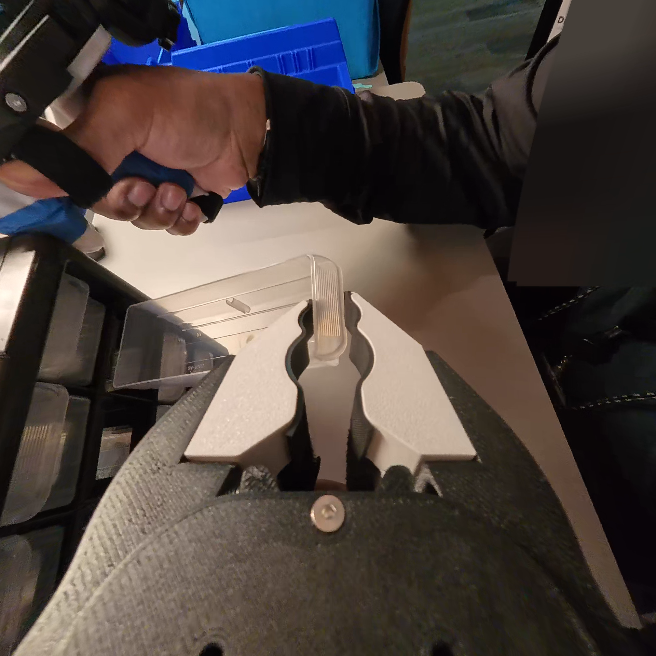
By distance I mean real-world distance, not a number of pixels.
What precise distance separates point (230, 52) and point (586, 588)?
61.8cm

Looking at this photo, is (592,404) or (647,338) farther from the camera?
(592,404)

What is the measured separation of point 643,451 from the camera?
0.303 metres

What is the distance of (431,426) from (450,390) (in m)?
0.016

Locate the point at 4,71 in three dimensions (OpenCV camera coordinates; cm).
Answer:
(-12.7, -10.1, 10.8)

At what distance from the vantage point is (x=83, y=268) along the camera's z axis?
0.499 ft

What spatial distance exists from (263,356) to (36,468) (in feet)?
0.377

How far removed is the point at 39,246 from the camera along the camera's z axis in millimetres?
133

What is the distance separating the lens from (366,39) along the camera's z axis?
1.947ft

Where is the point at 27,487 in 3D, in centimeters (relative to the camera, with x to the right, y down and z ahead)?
(-12.3, 6.5, 11.2)

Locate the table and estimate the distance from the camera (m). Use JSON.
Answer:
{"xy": [408, 283], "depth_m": 0.340}

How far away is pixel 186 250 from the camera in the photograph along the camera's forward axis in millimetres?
400

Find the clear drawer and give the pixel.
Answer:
(220, 326)

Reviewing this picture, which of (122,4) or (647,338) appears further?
(647,338)

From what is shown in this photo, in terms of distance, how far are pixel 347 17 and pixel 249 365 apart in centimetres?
80.8

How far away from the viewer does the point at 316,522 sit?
0.050 metres

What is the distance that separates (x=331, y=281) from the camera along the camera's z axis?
142 mm

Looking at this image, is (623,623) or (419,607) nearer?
(419,607)

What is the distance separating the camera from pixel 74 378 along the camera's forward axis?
0.149m

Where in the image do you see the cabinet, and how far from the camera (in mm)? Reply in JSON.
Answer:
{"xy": [32, 319], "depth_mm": 122}
